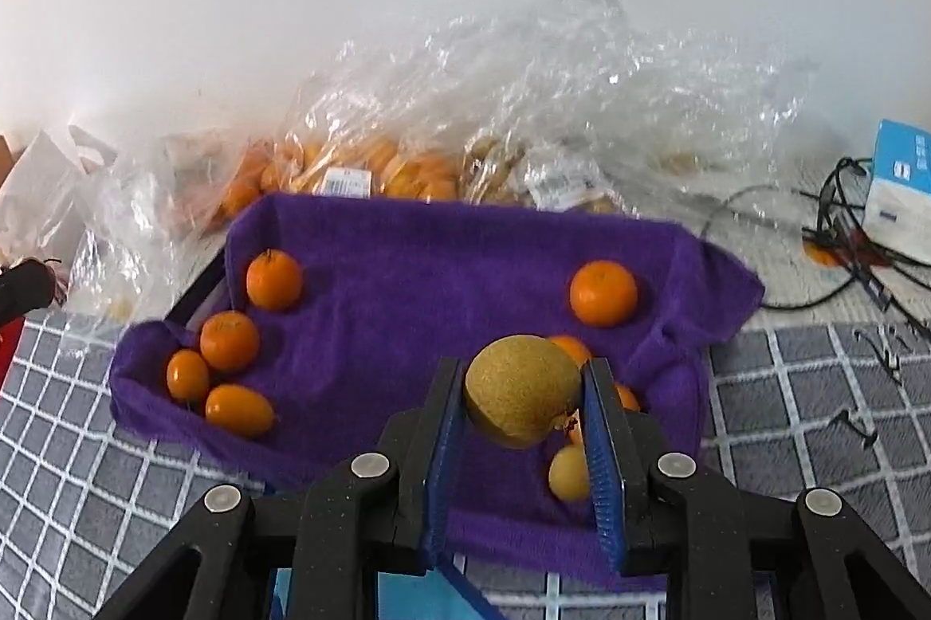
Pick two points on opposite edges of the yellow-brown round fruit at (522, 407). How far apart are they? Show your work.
Real size ≈ 2.6 cm
Edges: (522, 335), (522, 448)
Size in pixels = 448 − 335 = 113 px
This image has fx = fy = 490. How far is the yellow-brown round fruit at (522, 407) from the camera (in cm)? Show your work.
Depth = focal length × real size / size in pixels = 490 × 2.6 / 113 = 11.3 cm
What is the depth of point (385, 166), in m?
0.380
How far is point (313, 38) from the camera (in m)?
0.419
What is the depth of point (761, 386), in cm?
24.2
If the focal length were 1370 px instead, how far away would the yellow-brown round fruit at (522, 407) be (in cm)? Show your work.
Depth = focal length × real size / size in pixels = 1370 × 2.6 / 113 = 31.5 cm
